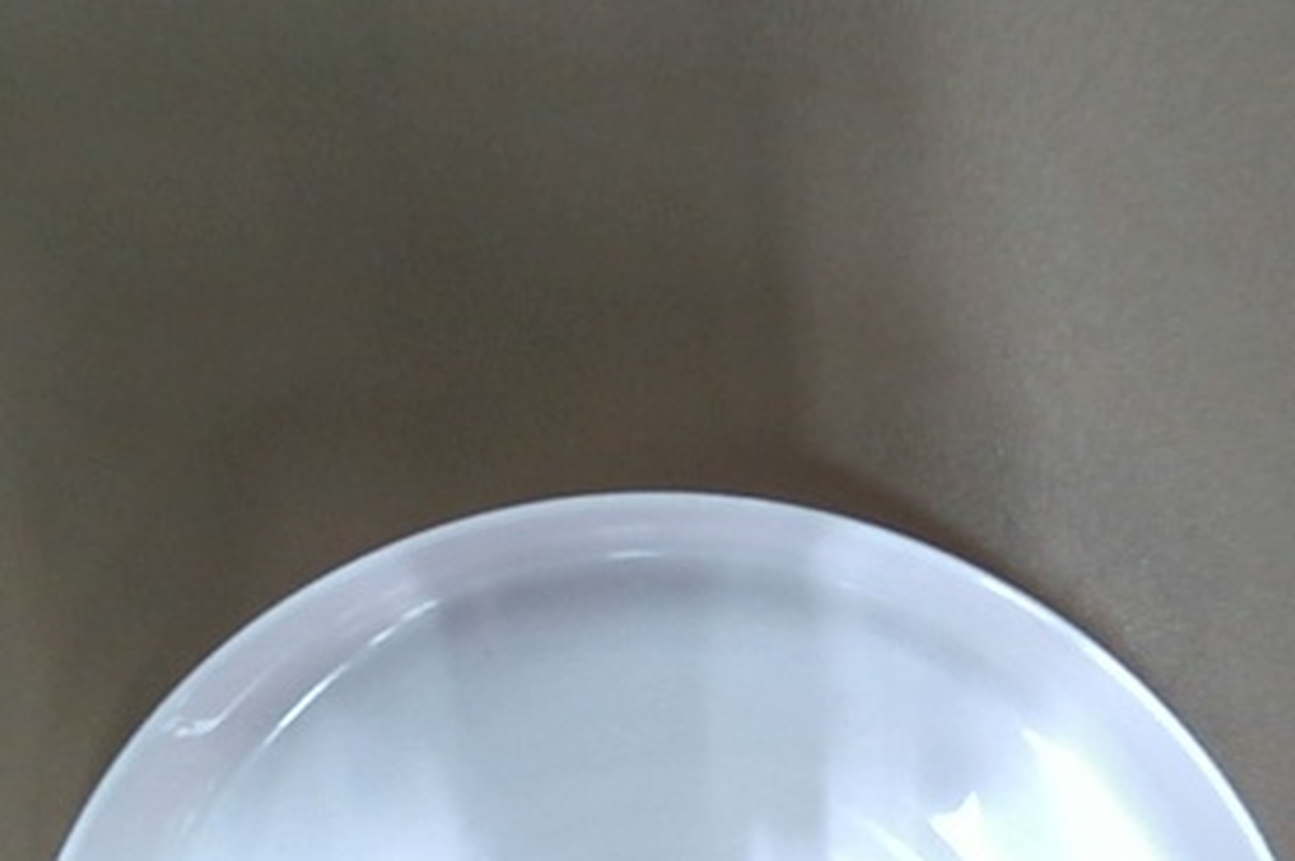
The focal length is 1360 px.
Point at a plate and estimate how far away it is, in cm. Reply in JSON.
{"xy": [624, 729], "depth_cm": 19.2}
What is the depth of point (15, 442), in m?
0.195
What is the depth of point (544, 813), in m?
0.194
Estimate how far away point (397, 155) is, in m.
0.189
